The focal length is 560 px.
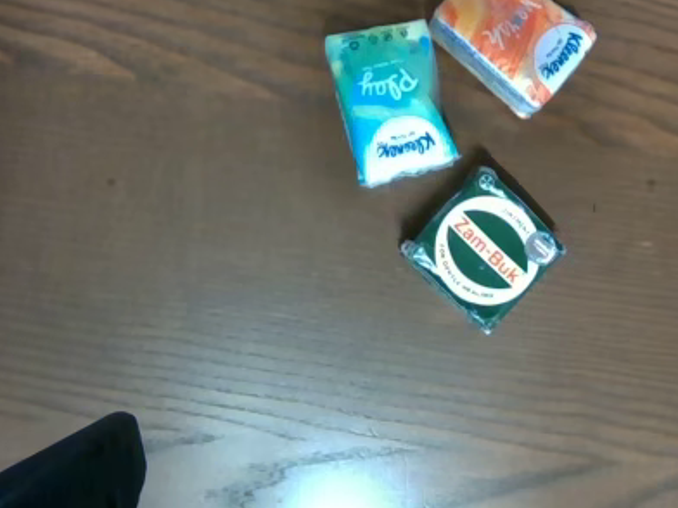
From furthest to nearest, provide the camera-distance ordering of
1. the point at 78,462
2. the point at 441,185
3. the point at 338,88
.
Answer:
the point at 441,185, the point at 338,88, the point at 78,462

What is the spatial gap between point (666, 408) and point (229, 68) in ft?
1.027

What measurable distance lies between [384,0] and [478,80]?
2.64 inches

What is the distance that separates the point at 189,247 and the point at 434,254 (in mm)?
129

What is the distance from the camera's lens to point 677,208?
304 mm

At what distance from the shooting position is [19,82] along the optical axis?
30.8cm

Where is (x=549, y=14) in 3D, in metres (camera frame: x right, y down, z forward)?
(0.108, -0.123, 0.275)

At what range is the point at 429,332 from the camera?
12.11 inches

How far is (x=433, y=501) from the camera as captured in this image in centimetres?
30.9

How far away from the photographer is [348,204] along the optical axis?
1.007 feet

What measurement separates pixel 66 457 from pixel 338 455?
24.1 cm

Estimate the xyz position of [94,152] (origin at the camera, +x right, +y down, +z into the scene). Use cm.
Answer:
(-12.5, -5.3, 30.8)

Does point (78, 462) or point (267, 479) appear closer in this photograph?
point (78, 462)

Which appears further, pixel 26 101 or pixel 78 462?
pixel 26 101

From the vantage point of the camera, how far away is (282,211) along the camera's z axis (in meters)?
0.308

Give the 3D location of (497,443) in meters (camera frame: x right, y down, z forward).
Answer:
(0.089, 0.107, 0.308)

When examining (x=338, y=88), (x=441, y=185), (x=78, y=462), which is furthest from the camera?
(x=441, y=185)

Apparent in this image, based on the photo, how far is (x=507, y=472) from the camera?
308 millimetres

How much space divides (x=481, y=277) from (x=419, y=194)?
5.8cm

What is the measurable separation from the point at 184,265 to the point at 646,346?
0.263 metres

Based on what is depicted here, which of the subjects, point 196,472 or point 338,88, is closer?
point 338,88

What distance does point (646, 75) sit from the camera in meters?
0.303

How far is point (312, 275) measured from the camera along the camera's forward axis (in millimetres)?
308
